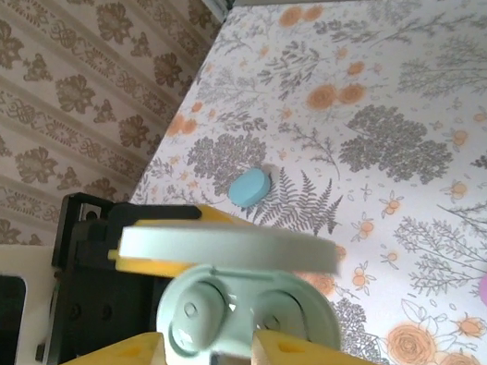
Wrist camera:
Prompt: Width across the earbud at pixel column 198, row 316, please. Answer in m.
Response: 0.016 meters

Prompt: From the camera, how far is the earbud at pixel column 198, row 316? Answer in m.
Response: 0.109 meters

